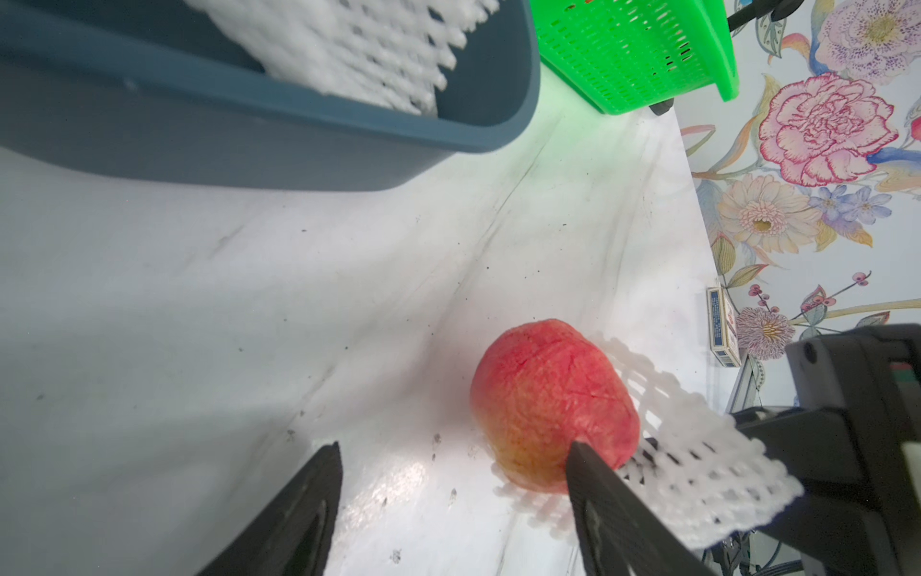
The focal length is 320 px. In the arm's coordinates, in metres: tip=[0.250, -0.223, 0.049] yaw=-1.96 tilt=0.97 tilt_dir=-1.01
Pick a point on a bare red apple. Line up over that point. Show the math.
Bare red apple: at (548, 390)
Going straight down, the gripper lands at: (391, 442)
Error right in the picture ≈ 0.016 m
Error up in the picture ≈ 0.019 m
Picture right, in the arm's axes = (cos(yaw), sin(yaw)) = (cos(-1.96), sin(-1.96)) = (-0.379, -0.925)
Picture up, in the arm's axes = (-sin(yaw), cos(yaw)) = (0.925, -0.379)
Move = error right · picture right + error up · picture up = 0.016 · (-0.379, -0.925) + 0.019 · (0.925, -0.379) = (0.012, -0.022) m
Goal = tip + move = (0.250, -0.223) + (0.012, -0.022) = (0.262, -0.245) m
Length of the move = √(0.012² + (-0.022)²) = 0.025 m
Lined up before the move (within 0.02 m)? 0.025 ≥ 0.02, so no
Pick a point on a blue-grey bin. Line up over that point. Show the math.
Blue-grey bin: at (180, 85)
Going straight down, the gripper lands at: (391, 442)
Error right in the picture ≈ -0.074 m
Error up in the picture ≈ 0.060 m
Picture right, in the arm's axes = (cos(yaw), sin(yaw)) = (cos(-1.96), sin(-1.96)) = (-0.379, -0.925)
Picture up, in the arm's axes = (-sin(yaw), cos(yaw)) = (0.925, -0.379)
Move = error right · picture right + error up · picture up = -0.074 · (-0.379, -0.925) + 0.060 · (0.925, -0.379) = (0.084, 0.046) m
Goal = tip + move = (0.250, -0.223) + (0.084, 0.046) = (0.334, -0.177) m
Length of the move = √(0.084² + 0.046²) = 0.096 m
Lined up before the move (within 0.02 m)? 0.096 ≥ 0.02, so no
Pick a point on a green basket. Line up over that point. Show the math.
Green basket: at (634, 53)
Going straight down, the gripper lands at: (391, 442)
Error right in the picture ≈ 0.146 m
Error up in the picture ≈ 0.231 m
Picture right, in the arm's axes = (cos(yaw), sin(yaw)) = (cos(-1.96), sin(-1.96)) = (-0.379, -0.925)
Picture up, in the arm's axes = (-sin(yaw), cos(yaw)) = (0.925, -0.379)
Move = error right · picture right + error up · picture up = 0.146 · (-0.379, -0.925) + 0.231 · (0.925, -0.379) = (0.158, -0.223) m
Goal = tip + move = (0.250, -0.223) + (0.158, -0.223) = (0.408, -0.446) m
Length of the move = √(0.158² + (-0.223)²) = 0.273 m
Lined up before the move (within 0.02 m)? 0.273 ≥ 0.02, so no
